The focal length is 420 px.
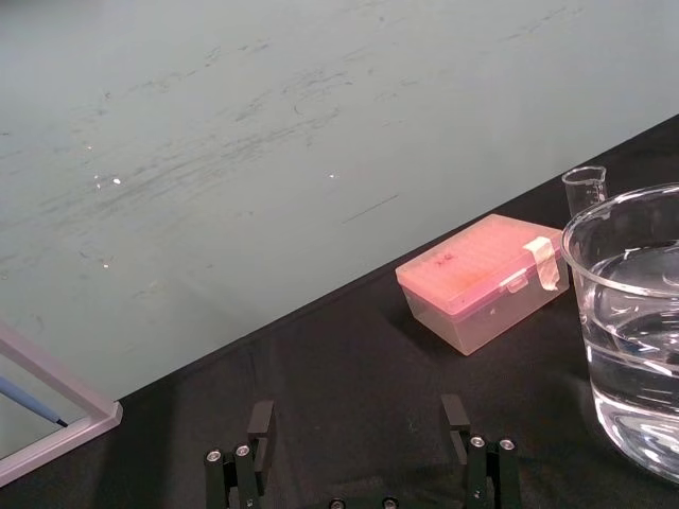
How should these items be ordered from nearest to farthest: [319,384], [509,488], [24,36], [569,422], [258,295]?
[509,488] < [569,422] < [319,384] < [24,36] < [258,295]

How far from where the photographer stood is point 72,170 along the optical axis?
0.541 m

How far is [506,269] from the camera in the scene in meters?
0.288

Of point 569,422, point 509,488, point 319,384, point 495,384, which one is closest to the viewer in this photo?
point 509,488

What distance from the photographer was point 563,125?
0.794 metres

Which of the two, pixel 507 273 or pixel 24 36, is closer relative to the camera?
pixel 507 273

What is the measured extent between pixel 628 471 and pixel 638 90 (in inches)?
34.31

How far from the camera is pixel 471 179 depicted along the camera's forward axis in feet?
2.524

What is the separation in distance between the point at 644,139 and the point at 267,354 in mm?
515

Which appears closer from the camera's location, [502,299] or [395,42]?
[502,299]

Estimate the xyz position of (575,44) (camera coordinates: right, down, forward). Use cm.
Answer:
(41.1, -37.3, 73.7)

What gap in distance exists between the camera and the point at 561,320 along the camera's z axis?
0.299 meters

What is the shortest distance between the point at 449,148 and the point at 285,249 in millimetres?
332

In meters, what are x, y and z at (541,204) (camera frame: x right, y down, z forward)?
(0.216, -0.055, 0.456)

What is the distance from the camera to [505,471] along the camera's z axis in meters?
0.138

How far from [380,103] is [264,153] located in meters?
0.199

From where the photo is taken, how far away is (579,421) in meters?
0.232

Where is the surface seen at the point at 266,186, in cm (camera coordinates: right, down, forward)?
(-11.7, -10.5, 64.5)

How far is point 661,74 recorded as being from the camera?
0.818m

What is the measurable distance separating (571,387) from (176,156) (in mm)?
541

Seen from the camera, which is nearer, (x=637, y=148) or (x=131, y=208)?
(x=637, y=148)

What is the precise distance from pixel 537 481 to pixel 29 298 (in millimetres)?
656

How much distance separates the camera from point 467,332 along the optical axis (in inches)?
11.43
